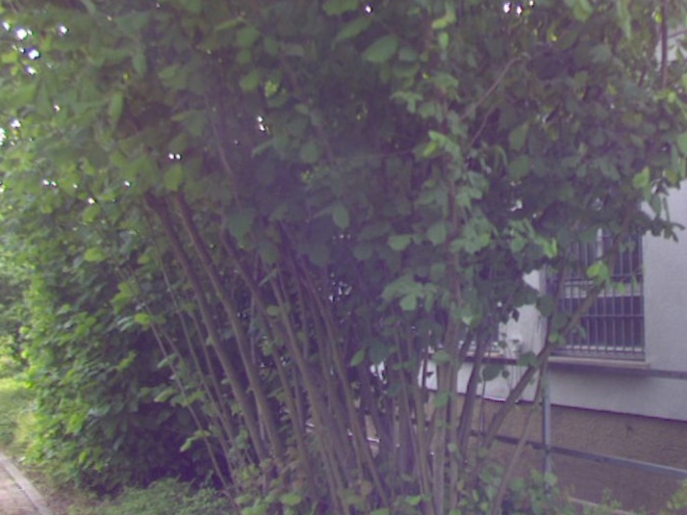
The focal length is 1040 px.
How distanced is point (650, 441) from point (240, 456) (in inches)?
142

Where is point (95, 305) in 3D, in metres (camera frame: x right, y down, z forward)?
(-1.81, 0.35, 8.06)

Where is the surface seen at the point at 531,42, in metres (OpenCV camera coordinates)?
(0.79, -0.87, 4.28)

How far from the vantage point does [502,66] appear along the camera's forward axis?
4.20 metres

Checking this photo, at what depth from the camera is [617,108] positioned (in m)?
4.38

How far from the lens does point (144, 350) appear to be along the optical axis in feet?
24.0

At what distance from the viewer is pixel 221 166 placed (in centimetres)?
436

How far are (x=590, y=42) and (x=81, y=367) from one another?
173 inches

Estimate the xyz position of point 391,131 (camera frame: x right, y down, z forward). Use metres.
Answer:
(0.21, -0.51, 4.38)

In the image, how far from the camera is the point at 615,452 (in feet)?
30.0

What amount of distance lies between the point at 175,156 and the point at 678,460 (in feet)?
19.2

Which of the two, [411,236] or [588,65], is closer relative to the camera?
[411,236]

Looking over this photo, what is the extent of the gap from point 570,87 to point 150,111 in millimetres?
1698

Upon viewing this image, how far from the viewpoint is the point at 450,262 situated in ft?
13.1

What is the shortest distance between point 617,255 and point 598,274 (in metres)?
0.20

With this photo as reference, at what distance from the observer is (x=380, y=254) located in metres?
4.74

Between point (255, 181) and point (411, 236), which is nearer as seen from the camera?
point (411, 236)

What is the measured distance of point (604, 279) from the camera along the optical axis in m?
4.47

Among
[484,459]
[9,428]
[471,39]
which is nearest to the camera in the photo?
[471,39]

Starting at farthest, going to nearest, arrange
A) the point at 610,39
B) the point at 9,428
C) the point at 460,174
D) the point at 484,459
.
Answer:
the point at 9,428 → the point at 484,459 → the point at 460,174 → the point at 610,39

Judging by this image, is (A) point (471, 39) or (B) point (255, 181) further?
(B) point (255, 181)

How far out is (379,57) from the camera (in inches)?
160

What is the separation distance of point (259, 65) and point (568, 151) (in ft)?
4.75
